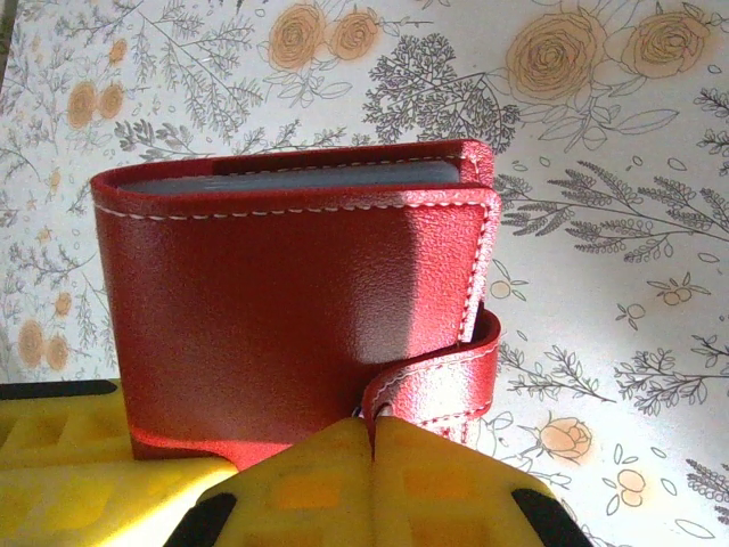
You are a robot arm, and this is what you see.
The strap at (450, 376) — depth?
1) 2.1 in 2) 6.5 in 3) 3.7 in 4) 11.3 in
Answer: 3
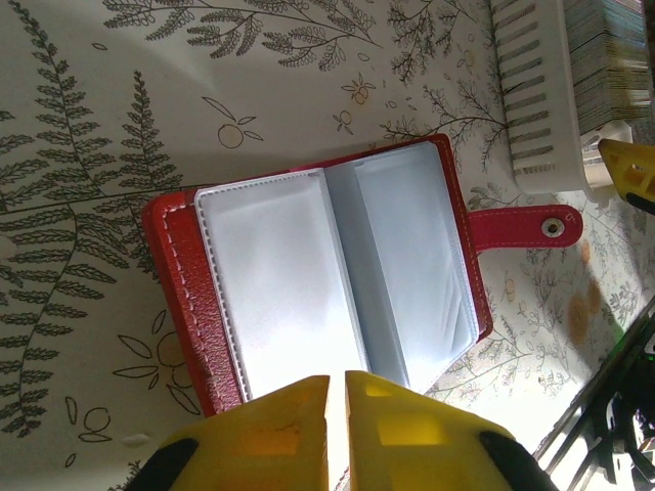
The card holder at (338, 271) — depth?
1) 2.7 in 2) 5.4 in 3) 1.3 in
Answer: 2
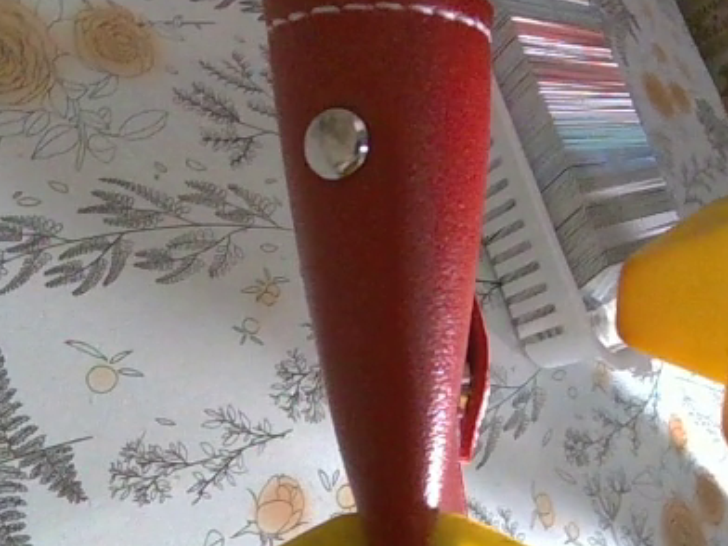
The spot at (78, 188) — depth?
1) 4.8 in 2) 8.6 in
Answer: 2
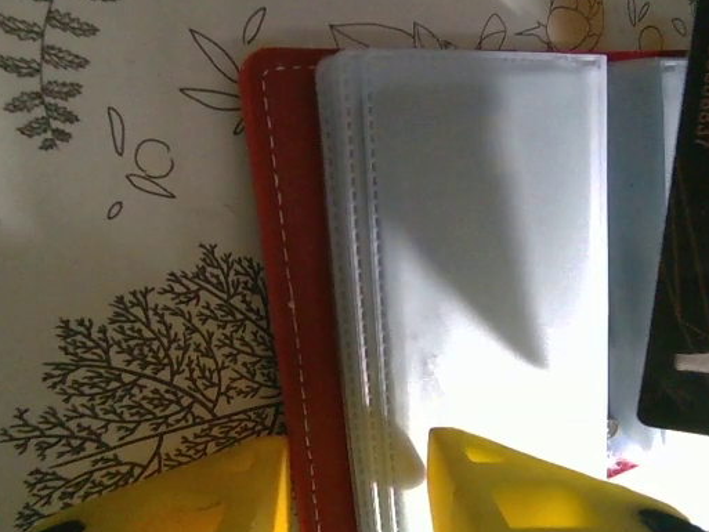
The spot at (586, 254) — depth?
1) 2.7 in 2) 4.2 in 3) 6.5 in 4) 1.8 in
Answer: 2
